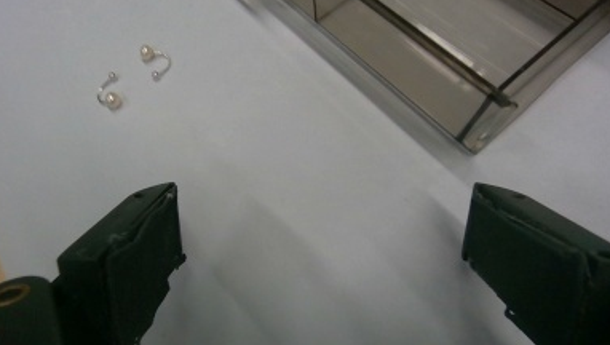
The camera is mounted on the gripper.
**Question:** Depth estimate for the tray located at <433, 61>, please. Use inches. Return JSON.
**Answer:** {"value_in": 4.0}

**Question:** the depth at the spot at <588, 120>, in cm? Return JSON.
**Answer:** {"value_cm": 12.2}

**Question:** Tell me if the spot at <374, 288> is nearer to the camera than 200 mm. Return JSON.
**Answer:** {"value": true}

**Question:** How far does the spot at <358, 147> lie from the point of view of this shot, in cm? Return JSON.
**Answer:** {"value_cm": 12.3}

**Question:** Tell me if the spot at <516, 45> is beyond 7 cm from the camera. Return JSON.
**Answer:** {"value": true}

